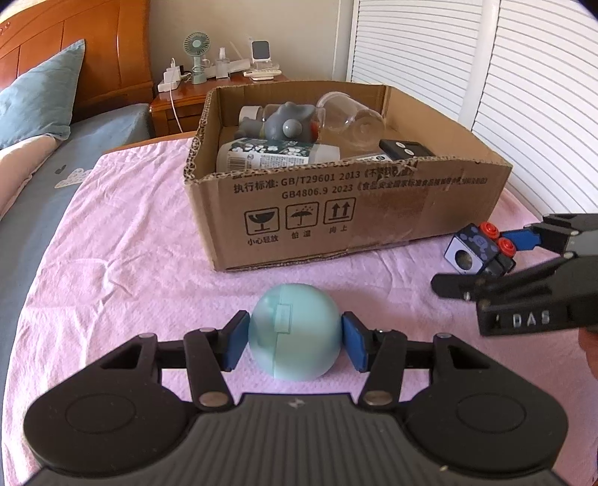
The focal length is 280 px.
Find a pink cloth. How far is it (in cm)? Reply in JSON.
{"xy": [122, 239], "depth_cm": 21.1}
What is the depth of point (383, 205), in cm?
17.6
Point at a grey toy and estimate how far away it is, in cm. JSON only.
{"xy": [287, 122], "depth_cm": 21.7}
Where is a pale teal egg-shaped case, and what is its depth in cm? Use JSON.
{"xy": [295, 330], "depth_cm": 12.9}
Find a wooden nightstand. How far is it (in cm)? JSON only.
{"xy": [179, 108], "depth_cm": 71.3}
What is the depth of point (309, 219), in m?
0.171
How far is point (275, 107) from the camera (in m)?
0.270
